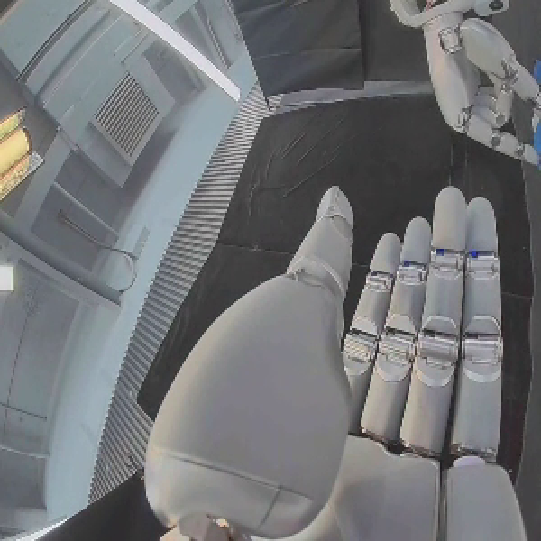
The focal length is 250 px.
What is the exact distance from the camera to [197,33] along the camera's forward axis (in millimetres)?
2146

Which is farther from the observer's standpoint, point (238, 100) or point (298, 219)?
point (238, 100)

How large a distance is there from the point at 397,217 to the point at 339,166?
332 mm

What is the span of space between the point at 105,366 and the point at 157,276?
2.276 feet

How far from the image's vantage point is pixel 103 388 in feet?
4.775

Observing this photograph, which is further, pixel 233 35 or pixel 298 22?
pixel 233 35

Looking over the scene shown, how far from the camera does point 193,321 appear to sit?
43.08 inches

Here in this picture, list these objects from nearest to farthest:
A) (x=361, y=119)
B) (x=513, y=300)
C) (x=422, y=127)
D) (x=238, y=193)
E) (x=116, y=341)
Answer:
(x=513, y=300)
(x=422, y=127)
(x=361, y=119)
(x=238, y=193)
(x=116, y=341)

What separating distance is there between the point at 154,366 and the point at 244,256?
0.628 meters

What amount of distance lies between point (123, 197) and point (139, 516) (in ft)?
7.040

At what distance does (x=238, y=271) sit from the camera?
1.061m

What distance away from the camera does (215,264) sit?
1171 mm

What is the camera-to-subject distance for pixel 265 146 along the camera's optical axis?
129.7 cm

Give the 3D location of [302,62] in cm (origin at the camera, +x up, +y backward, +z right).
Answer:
(87.2, -110.4, 13.3)

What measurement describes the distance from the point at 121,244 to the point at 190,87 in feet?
4.849

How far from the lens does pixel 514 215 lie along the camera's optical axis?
530 mm

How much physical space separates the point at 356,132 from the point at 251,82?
123.9 cm

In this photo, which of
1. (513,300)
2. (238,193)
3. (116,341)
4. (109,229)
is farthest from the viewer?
(109,229)

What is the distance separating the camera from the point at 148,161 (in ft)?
7.169

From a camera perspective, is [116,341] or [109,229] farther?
[109,229]

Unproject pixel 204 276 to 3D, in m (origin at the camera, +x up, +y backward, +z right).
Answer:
(-0.022, -1.180, -0.322)

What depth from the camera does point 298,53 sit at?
107.5 centimetres

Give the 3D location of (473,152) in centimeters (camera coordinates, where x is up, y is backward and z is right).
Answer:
(38.0, -67.5, 74.5)
